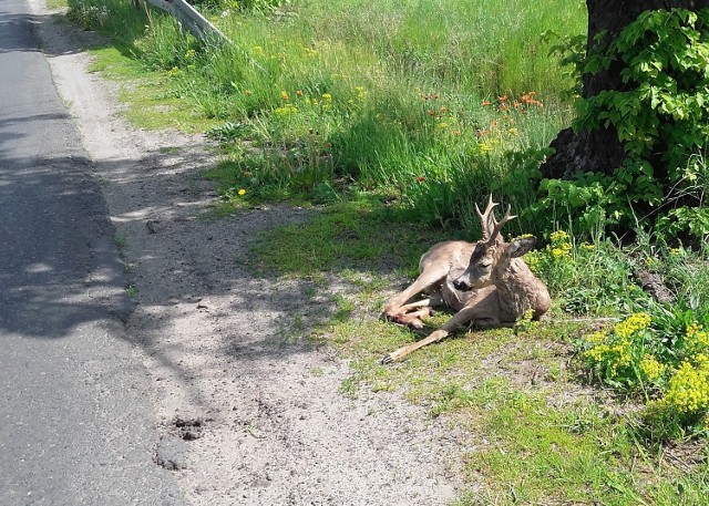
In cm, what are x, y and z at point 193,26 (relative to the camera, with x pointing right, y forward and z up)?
(-280, 1529, 395)

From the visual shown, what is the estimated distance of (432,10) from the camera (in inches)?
584

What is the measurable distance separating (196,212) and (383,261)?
2.42m

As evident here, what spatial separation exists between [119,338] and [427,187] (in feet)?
10.7

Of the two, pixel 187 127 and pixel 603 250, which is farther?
pixel 187 127

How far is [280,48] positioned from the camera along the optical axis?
1345 centimetres

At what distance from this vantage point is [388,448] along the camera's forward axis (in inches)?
189

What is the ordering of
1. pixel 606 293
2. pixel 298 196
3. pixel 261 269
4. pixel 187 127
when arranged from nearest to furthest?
pixel 606 293 < pixel 261 269 < pixel 298 196 < pixel 187 127

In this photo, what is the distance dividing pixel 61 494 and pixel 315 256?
348 cm

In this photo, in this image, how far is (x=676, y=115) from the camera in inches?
258

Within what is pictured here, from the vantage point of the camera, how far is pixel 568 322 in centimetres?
598

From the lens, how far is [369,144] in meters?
9.58

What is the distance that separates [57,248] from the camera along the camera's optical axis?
8055mm

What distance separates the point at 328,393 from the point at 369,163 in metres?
4.46

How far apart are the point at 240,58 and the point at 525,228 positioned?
23.1ft

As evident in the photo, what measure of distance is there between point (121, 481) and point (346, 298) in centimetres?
257

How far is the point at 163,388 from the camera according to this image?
563 cm

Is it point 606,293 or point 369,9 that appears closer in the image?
point 606,293

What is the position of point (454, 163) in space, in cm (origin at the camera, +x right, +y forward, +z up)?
(96, 845, 86)

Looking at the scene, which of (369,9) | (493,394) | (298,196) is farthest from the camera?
(369,9)

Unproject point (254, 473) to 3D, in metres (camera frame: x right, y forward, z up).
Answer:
(-0.53, 4.67, -1.17)

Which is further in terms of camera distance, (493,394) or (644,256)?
(644,256)

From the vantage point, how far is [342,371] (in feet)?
18.7
